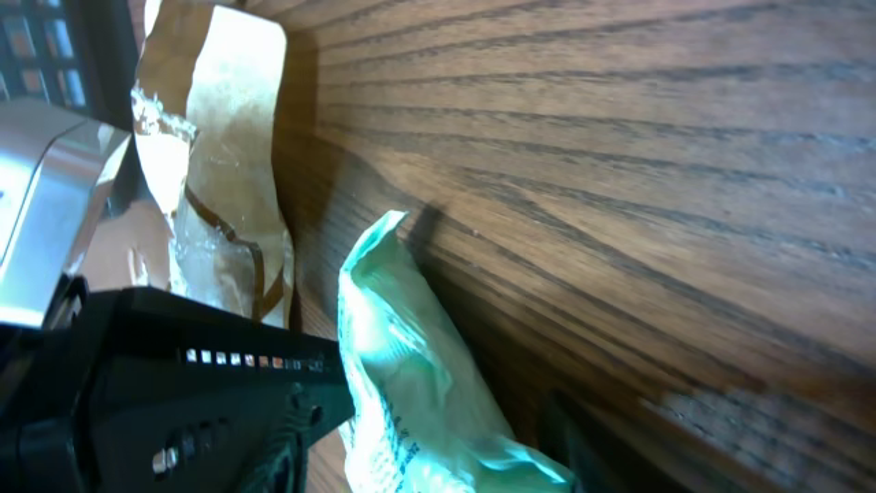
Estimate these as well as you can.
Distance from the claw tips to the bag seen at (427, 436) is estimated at 6mm.
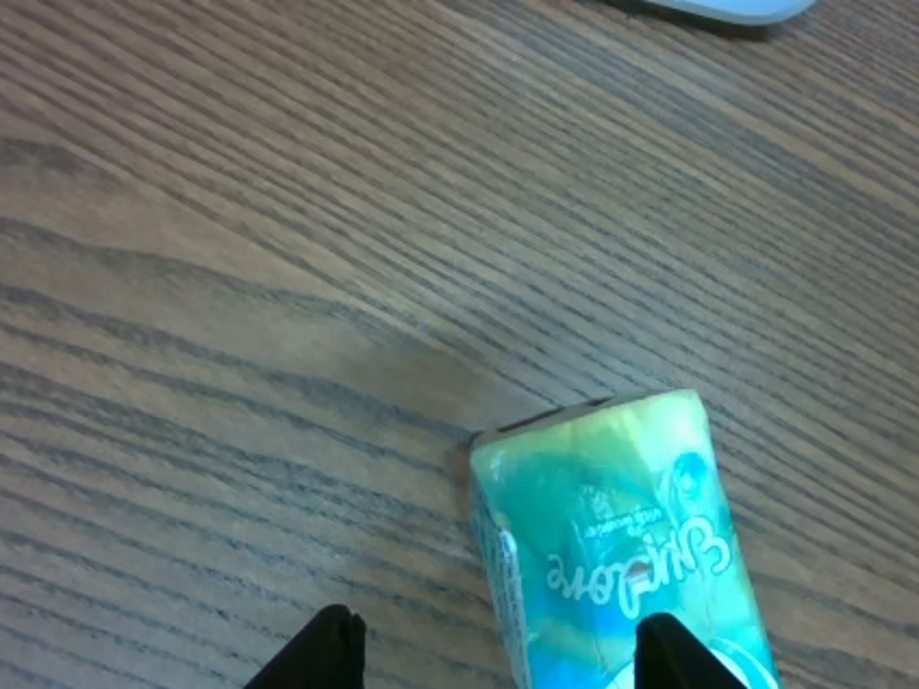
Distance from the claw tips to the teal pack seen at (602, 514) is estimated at 50mm.
